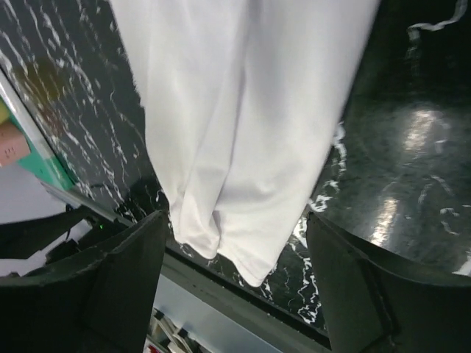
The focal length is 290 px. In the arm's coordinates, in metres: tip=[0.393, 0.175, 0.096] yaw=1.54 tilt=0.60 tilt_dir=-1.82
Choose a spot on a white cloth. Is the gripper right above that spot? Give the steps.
White cloth: pixel (243, 80)
Where the gripper would land: (300, 141)
Gap right in the picture ~ -0.046 m
Gap up in the picture ~ 0.033 m
Picture right, in the arm's axes = (cos(yaw), sin(yaw)) = (cos(1.54), sin(1.54)) = (0.031, 1.000)
Picture up, in the arm's axes = (-sin(yaw), cos(yaw)) = (-1.000, 0.031)
Move = gap right * picture right + gap up * picture up = -0.046 * (0.031, 1.000) + 0.033 * (-1.000, 0.031) = (-0.034, -0.045) m
New position = tip + move = (0.393, 0.175) + (-0.034, -0.045) = (0.359, 0.130) m
Length of the move = sqrt((-0.034)**2 + (-0.045)**2) = 0.056 m
Lined up (within 0.02 m)? 0.056 >= 0.02, so no
